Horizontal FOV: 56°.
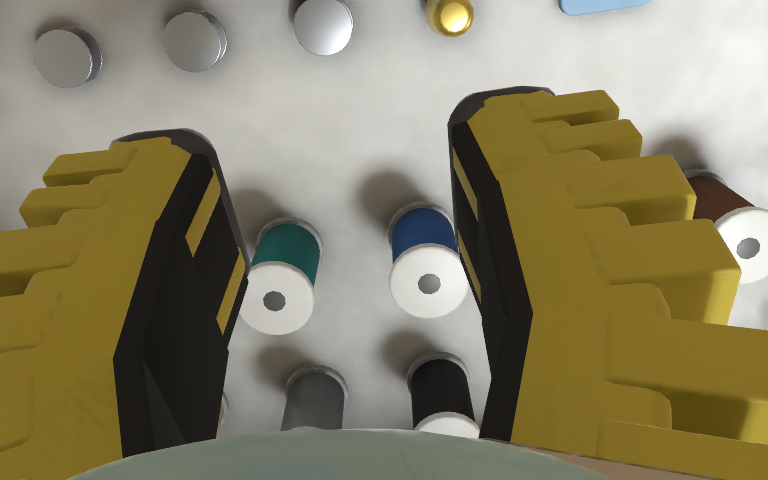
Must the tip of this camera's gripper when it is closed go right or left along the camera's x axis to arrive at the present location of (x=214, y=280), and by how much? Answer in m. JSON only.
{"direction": "left", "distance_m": 0.020}

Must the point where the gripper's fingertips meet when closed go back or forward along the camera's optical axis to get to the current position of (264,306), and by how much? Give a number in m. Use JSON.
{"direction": "forward", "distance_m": 0.134}

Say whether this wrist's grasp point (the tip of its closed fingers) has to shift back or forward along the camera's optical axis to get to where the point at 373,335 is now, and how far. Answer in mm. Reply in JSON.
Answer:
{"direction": "forward", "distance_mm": 193}

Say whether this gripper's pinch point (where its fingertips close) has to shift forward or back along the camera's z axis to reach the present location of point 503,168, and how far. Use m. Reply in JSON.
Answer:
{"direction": "back", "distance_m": 0.019}

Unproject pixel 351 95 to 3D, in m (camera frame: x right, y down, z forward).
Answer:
(-0.012, -0.055, 0.272)

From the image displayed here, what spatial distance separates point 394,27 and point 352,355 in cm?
14.0

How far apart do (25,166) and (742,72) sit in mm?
278

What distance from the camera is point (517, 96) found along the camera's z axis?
4.36 inches

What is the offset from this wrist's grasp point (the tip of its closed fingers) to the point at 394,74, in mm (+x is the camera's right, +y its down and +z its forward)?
(11, -60, 151)

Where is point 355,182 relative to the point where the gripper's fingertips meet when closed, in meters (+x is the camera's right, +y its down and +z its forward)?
(-0.004, -0.021, 0.167)

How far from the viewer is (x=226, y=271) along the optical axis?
0.392ft

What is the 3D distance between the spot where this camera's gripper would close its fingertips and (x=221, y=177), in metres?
0.022

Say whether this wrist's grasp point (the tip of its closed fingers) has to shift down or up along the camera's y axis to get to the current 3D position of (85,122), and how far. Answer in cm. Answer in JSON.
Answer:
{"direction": "up", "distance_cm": 4.3}

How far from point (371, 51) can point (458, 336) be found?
0.126 m

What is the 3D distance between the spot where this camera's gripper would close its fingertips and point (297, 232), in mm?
164

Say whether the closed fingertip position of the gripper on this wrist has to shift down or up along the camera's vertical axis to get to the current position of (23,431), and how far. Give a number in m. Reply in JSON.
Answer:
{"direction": "down", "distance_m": 0.021}

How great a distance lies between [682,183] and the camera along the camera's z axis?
8.8cm

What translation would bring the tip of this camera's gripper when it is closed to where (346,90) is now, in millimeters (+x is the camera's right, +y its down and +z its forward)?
(-7, -54, 153)

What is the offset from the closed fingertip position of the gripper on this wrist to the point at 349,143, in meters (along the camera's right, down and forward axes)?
(-0.007, -0.035, 0.161)

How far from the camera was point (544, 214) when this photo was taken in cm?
8.8
